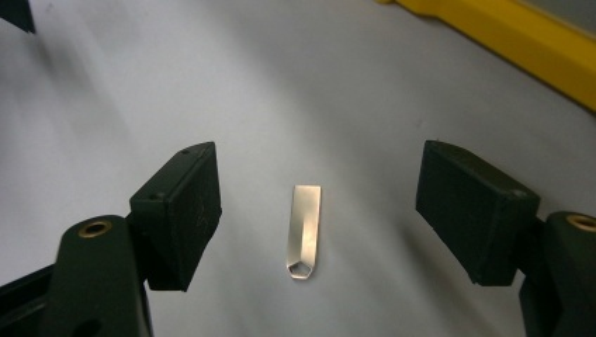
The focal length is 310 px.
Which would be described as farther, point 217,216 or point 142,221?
point 217,216

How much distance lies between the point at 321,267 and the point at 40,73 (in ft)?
0.751

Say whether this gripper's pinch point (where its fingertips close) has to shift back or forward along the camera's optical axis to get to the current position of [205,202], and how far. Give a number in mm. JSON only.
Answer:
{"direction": "back", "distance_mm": 22}

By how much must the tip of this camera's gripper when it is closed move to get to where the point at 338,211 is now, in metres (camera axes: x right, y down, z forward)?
(0.008, 0.012, 0.018)

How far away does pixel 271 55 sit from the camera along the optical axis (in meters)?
0.169

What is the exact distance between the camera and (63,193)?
0.167m

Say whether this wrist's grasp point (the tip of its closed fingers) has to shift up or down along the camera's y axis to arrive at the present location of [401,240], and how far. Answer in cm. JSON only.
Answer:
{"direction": "down", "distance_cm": 2.2}

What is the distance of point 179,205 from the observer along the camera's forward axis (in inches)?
2.84

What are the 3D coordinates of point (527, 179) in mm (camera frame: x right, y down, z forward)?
(90, 4, 119)

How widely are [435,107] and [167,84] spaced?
14.6 cm

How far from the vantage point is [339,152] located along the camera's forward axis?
0.459 ft

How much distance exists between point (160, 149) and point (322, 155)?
3.43 inches

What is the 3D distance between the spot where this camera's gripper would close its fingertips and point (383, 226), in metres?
0.033

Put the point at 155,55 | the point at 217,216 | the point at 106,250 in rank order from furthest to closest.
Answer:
1. the point at 155,55
2. the point at 217,216
3. the point at 106,250

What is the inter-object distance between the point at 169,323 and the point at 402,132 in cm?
13.1

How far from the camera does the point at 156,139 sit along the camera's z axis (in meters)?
0.166

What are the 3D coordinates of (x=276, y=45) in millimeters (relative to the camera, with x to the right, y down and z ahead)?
(-12, -69, 171)

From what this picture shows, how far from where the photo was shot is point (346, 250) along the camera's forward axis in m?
0.124

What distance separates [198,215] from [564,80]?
5.47 inches

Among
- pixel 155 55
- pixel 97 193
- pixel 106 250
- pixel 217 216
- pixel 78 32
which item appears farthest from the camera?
pixel 78 32

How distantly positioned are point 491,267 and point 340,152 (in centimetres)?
7.8

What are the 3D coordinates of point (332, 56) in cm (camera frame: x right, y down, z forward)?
(1.8, -5.8, 16.0)

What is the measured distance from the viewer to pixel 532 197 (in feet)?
0.220

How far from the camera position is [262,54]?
0.171 m

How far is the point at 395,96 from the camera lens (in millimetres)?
144

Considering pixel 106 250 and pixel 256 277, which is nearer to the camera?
pixel 106 250

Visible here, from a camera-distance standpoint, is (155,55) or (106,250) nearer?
(106,250)
